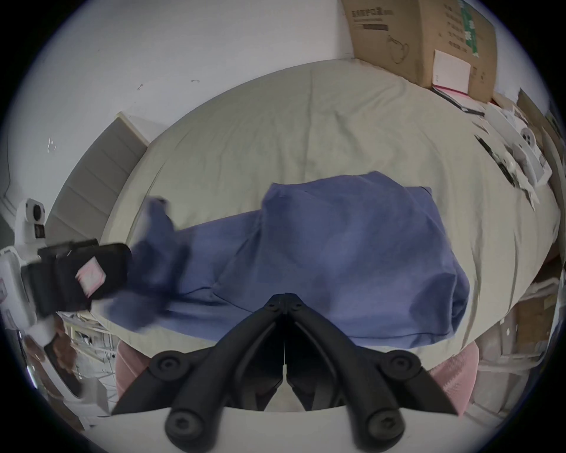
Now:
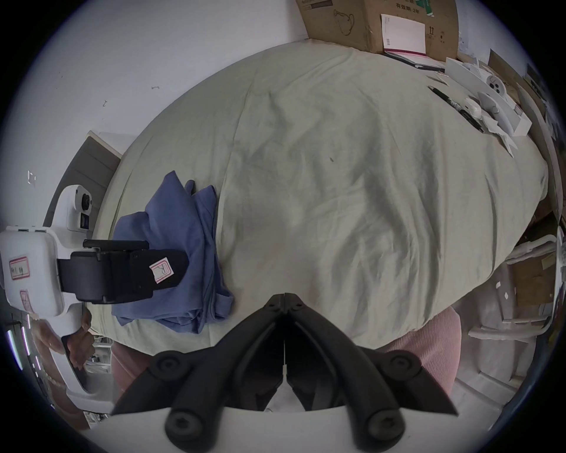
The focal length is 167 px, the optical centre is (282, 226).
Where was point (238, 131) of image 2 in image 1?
[308, 149]
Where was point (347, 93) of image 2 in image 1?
[412, 134]
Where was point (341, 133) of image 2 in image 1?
[414, 177]
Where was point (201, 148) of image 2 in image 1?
[263, 158]
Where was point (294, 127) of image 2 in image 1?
[371, 161]
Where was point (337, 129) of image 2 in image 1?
[410, 172]
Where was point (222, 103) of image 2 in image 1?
[280, 113]
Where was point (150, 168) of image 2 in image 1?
[191, 165]
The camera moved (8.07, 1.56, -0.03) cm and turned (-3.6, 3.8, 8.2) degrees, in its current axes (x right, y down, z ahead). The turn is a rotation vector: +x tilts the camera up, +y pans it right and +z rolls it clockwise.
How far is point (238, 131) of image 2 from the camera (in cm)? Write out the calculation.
In image 1: (308, 149)
Lens distortion: too large to triangulate
Estimated depth ≈ 24.5 cm
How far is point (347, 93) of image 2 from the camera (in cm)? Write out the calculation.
In image 1: (412, 134)
Lens distortion: too large to triangulate
Estimated depth ≈ 20.8 cm
